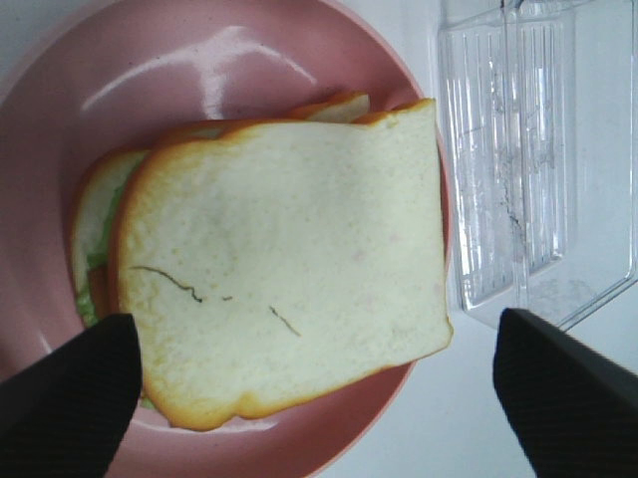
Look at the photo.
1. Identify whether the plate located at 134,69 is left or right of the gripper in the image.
left
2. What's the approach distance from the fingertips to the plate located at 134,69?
8.4 centimeters
